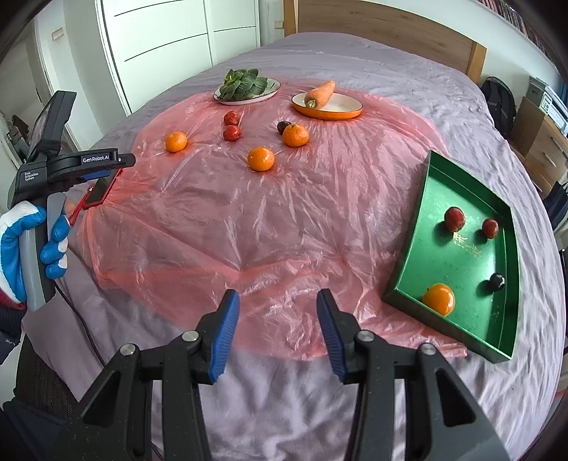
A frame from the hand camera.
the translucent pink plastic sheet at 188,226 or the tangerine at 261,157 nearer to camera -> translucent pink plastic sheet
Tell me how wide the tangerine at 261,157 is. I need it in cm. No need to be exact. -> 4
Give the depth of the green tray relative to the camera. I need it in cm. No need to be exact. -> 22
